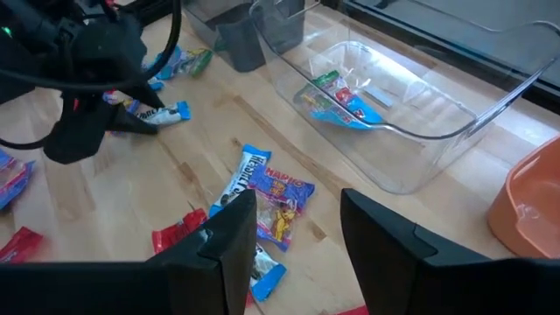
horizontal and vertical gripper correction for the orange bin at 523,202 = Right by 204 mm, down by 71 mm.
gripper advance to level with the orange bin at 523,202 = 122 mm.
